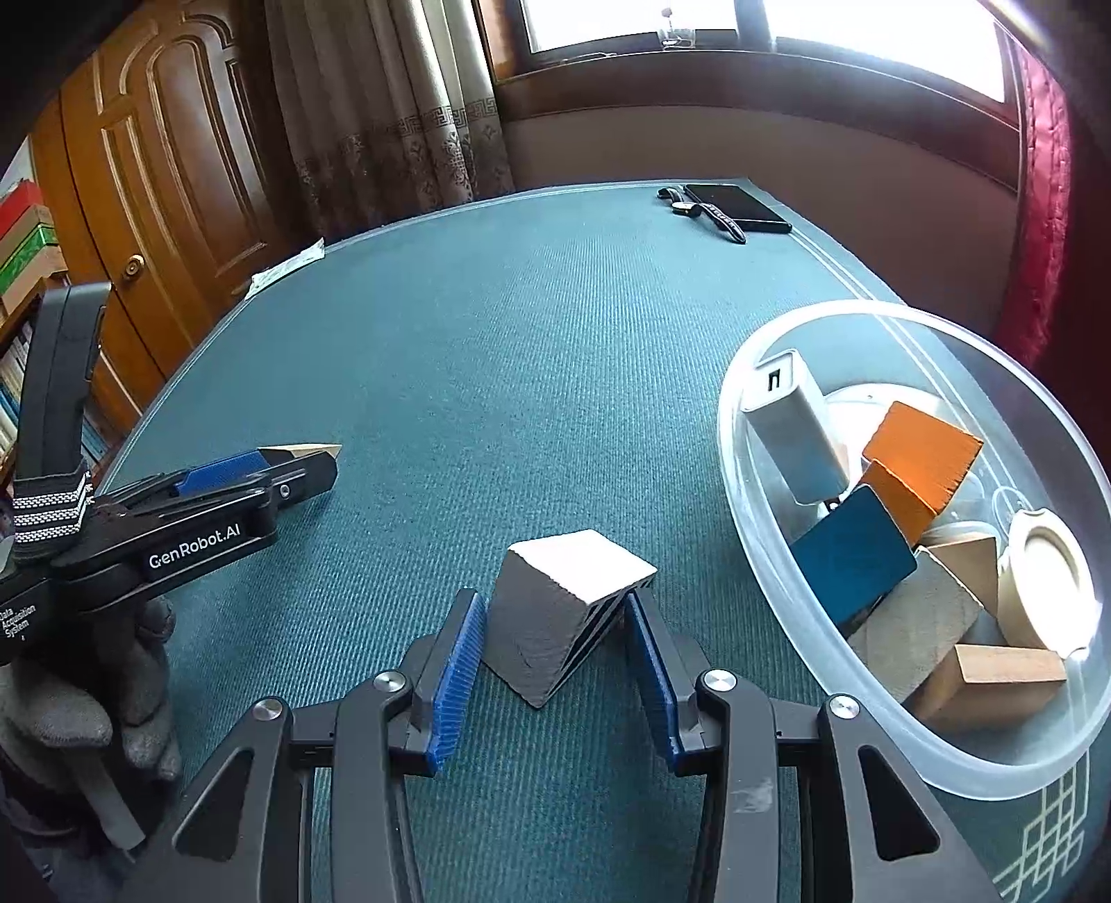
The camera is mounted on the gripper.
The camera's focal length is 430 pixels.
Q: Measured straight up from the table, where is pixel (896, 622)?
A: 1.8 cm
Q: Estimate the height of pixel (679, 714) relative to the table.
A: 4.5 cm
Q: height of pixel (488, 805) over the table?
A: 0.0 cm
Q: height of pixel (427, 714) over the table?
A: 5.2 cm
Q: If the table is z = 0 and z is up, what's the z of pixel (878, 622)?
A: 1.5 cm
